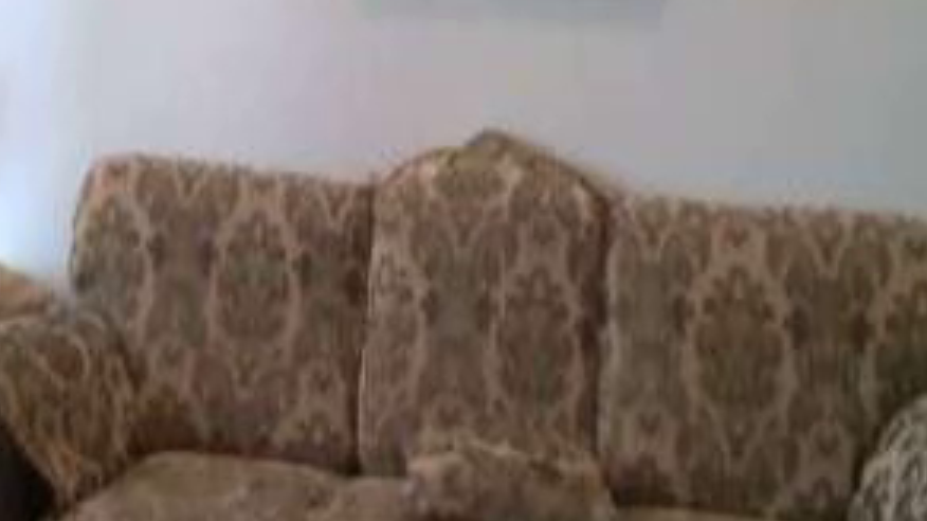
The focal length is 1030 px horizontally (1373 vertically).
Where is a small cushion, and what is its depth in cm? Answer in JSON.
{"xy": [480, 487], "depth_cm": 194.9}
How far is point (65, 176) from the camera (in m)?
2.87
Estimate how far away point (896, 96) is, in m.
2.48
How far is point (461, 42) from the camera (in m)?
2.65
